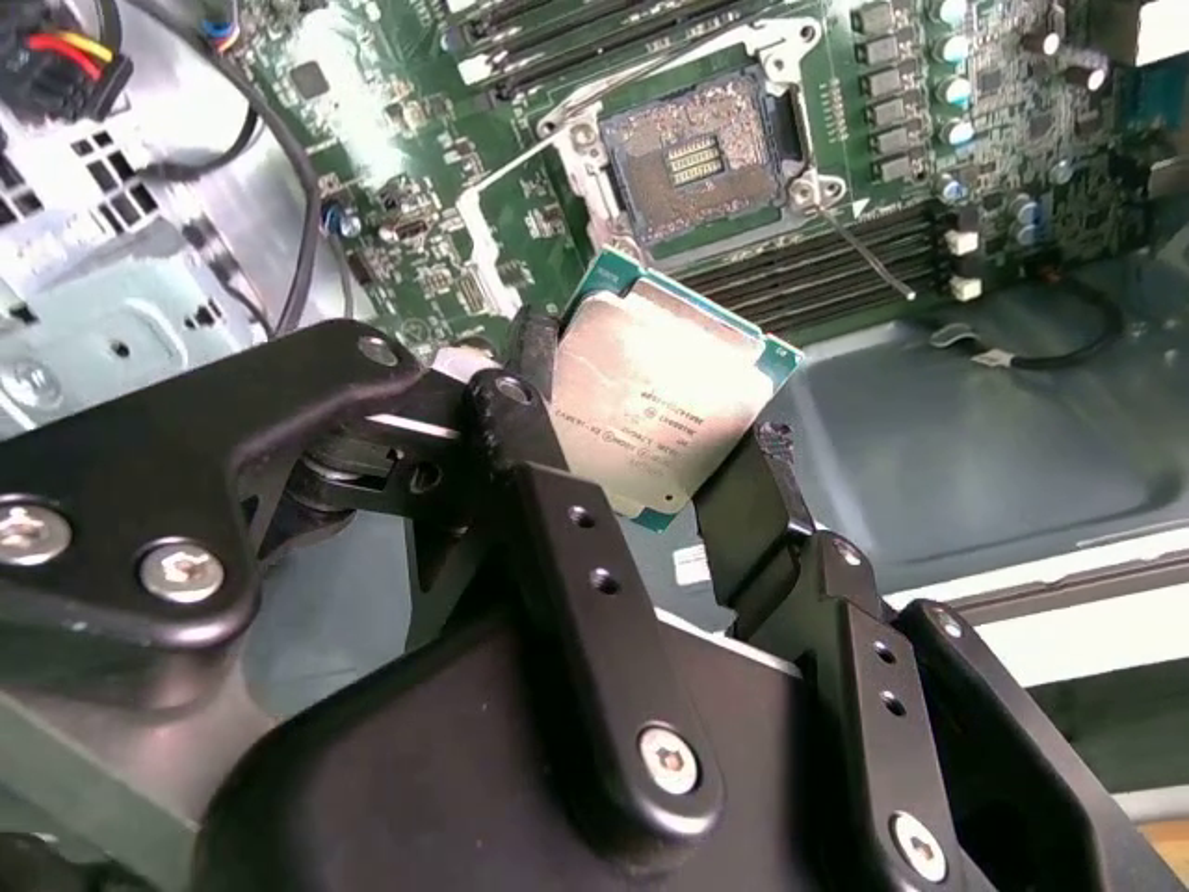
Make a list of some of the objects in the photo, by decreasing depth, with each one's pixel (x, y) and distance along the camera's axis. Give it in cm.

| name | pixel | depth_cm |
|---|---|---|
| black cable | [168, 170] | 28.8 |
| green motherboard | [810, 170] | 26.9 |
| black cable | [1113, 327] | 25.5 |
| black cable connector | [104, 93] | 22.6 |

